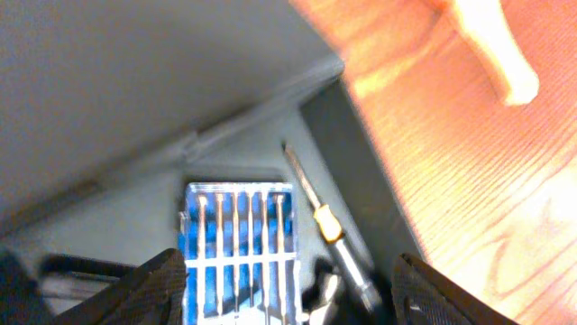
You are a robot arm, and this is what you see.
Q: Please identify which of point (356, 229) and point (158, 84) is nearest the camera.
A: Point (158, 84)
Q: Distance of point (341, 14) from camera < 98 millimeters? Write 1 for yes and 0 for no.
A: 0
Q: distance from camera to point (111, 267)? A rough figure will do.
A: 185 millimeters
